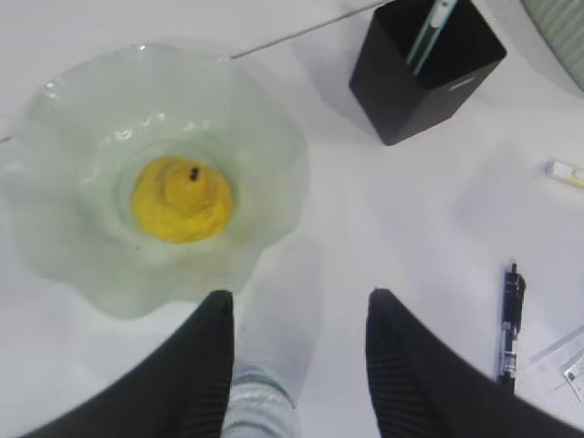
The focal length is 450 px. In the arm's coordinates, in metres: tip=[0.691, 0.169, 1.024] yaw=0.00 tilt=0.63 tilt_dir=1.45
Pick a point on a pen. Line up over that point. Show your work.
Pen: at (516, 286)
Where the gripper would land: (267, 323)
Offset right in the picture ≈ 0.206 m
Offset up in the picture ≈ 0.031 m
Picture right, in the arm's axes = (cos(yaw), sin(yaw)) = (cos(0.00), sin(0.00)) = (1.000, 0.000)
Picture up, in the arm's axes = (-sin(yaw), cos(yaw)) = (0.000, 1.000)
Move = offset right × picture right + offset up × picture up = 0.206 × (1.000, 0.000) + 0.031 × (0.000, 1.000) = (0.206, 0.031) m
Target = tip + move = (0.691, 0.169) + (0.206, 0.031) = (0.897, 0.200) m
Length of the move = √(0.206² + 0.031²) = 0.208 m
Lined up before the move (within 0.02 m)? 0.208 ≥ 0.02, so no
